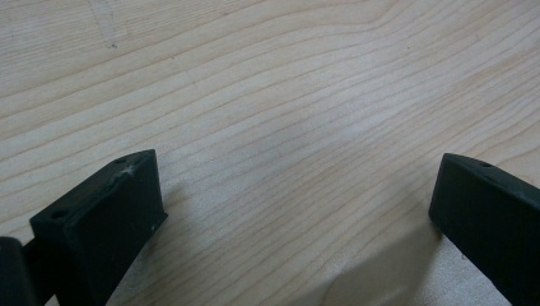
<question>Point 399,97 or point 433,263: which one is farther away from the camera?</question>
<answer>Point 399,97.</answer>
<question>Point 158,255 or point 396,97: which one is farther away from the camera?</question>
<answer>Point 396,97.</answer>
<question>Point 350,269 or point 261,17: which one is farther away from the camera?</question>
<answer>Point 261,17.</answer>
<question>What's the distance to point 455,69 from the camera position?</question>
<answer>13.4 centimetres.</answer>
